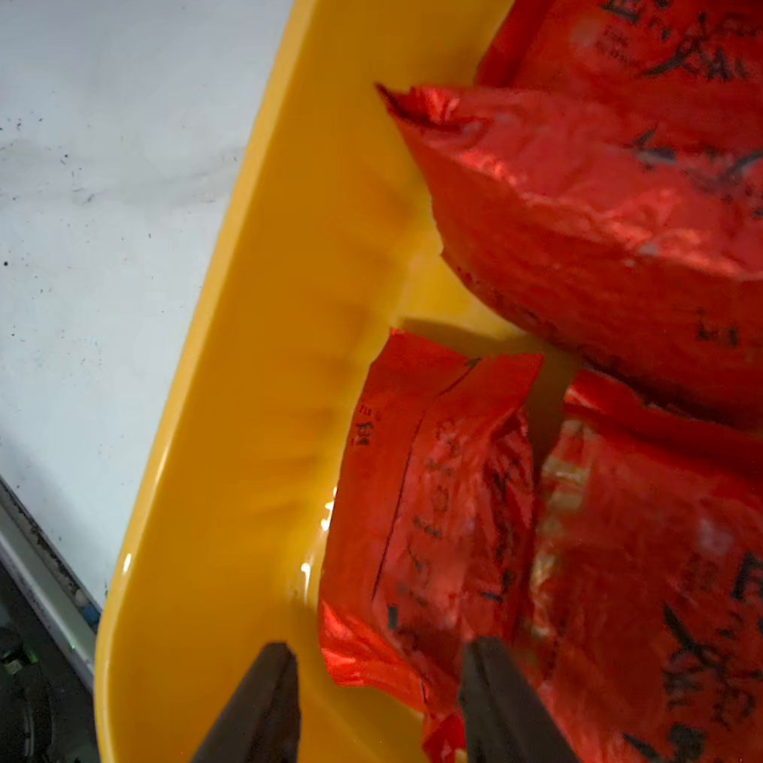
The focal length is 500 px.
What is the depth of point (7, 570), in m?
0.257
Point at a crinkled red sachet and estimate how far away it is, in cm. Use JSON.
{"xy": [426, 553], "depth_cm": 11.4}
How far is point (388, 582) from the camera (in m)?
0.119
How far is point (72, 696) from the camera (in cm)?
22.4
